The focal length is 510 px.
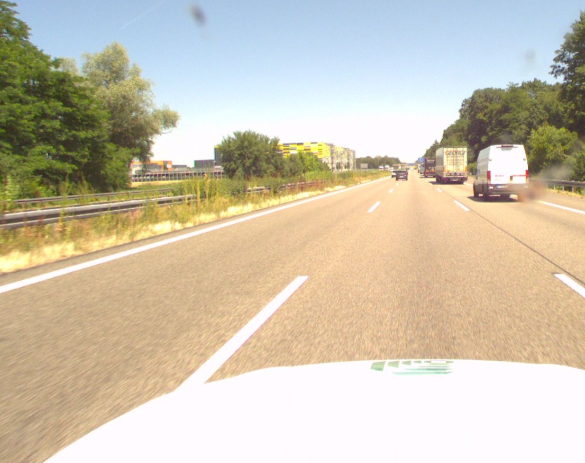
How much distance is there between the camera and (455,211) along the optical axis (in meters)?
18.7

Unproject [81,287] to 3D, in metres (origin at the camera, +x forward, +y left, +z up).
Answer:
(8.06, 2.78, -0.70)

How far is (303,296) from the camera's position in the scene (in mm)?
6669

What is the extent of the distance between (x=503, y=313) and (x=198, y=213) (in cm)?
1468

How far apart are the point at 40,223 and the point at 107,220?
104 inches

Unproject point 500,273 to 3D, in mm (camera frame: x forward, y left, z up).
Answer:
(7235, -3071, -642)

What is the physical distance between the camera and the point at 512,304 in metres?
5.48

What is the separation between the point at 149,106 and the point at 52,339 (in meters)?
61.4

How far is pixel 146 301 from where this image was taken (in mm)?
7067

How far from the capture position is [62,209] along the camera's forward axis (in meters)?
14.7

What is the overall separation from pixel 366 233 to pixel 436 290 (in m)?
6.55

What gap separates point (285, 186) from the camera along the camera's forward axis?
33.6 m

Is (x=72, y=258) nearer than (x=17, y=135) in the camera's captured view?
Yes

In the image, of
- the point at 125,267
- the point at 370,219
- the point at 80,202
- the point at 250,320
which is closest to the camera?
the point at 250,320

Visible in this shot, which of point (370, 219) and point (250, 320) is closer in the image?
point (250, 320)

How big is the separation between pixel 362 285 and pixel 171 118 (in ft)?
203

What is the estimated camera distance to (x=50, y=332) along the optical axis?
230 inches

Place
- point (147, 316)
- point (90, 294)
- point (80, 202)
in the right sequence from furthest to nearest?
point (80, 202)
point (90, 294)
point (147, 316)

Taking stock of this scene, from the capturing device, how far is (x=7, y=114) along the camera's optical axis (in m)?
46.0

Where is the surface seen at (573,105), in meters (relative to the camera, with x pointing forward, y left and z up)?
(67.10, -41.13, 17.88)

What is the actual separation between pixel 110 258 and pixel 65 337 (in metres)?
5.13

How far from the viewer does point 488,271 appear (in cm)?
755

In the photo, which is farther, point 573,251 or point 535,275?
point 573,251
